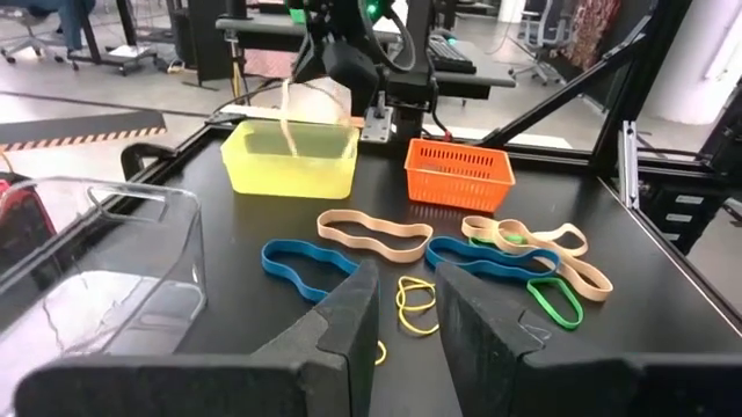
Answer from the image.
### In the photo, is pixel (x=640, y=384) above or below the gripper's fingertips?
Below.

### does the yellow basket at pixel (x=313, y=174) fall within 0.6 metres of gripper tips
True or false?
True.

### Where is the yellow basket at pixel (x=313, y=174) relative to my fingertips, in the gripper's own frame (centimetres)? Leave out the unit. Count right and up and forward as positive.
(-9.6, -7.3, 41.3)

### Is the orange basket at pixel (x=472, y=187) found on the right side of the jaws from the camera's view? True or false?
True.

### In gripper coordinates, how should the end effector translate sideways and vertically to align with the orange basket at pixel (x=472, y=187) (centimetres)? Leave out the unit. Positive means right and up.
(12.5, -9.0)

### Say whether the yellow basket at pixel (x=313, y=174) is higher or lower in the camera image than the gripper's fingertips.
Higher.

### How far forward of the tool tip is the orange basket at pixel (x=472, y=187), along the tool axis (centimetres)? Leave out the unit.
40.8

